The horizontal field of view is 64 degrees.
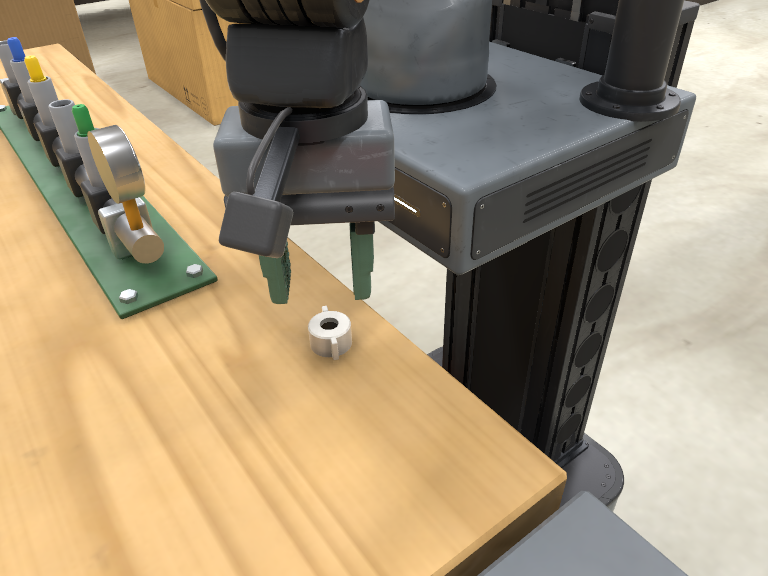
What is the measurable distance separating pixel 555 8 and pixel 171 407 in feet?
1.857

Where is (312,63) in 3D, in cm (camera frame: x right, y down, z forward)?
(-3.4, -10.8, 29.3)

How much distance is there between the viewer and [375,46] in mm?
554

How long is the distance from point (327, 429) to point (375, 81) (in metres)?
0.344

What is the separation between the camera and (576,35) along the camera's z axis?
653 millimetres

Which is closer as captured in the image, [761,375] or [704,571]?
[704,571]

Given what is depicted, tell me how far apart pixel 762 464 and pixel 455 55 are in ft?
4.128

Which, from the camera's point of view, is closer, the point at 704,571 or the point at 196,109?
the point at 704,571

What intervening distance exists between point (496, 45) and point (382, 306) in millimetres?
1147

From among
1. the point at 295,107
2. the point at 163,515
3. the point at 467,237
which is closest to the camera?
the point at 295,107

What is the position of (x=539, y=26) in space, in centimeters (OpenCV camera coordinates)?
(17.5, -29.4, 68.7)

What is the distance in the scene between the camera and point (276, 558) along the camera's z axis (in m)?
0.310

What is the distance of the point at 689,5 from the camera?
0.640 metres

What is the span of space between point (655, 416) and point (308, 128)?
1398 mm

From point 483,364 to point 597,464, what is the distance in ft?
0.876

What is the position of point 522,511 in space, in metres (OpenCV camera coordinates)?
(0.075, 0.121, 0.330)

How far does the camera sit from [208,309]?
18.54 inches

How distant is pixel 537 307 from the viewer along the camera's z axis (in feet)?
2.863

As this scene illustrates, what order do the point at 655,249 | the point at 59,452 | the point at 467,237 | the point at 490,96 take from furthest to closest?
the point at 655,249 > the point at 490,96 > the point at 467,237 > the point at 59,452

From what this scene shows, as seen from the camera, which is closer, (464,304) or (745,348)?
(464,304)

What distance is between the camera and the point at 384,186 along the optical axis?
0.338 meters

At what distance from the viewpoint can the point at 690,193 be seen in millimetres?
2313

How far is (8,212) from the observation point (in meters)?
0.599
